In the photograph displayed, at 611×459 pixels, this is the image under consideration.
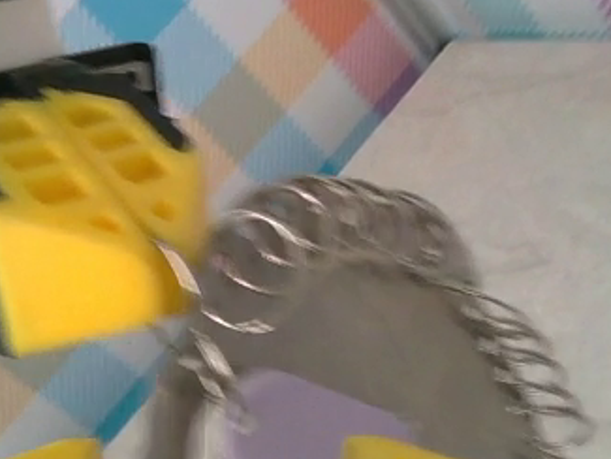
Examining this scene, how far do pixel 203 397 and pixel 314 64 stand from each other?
786 millimetres

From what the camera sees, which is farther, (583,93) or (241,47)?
(241,47)

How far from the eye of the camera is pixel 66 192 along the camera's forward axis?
0.15m

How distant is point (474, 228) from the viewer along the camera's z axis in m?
0.67

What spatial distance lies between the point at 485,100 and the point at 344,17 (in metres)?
0.22

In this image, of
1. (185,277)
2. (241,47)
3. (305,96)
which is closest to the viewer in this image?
(185,277)

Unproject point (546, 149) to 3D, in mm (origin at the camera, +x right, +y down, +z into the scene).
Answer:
(208, -71, 677)

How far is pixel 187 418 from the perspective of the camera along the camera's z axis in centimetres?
14.3

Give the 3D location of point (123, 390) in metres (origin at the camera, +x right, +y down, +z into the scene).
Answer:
(-0.217, 0.190, 0.864)

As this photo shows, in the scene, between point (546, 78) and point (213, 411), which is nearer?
point (213, 411)

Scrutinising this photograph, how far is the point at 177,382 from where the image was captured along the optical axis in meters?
0.14

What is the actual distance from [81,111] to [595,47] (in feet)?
2.17

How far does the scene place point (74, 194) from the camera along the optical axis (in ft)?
0.48

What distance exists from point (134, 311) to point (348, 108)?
2.681 ft

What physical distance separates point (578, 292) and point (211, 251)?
1.522ft

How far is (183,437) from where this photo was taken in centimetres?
14.4

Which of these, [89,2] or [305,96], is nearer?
[89,2]

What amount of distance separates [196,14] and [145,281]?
0.72 m

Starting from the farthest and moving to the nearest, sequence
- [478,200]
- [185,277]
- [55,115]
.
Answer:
[478,200]
[55,115]
[185,277]

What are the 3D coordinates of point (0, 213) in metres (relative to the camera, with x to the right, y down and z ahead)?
(-0.058, -0.003, 0.134)

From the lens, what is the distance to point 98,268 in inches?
5.30

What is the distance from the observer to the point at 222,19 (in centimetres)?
82.2

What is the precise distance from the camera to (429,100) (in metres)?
0.85
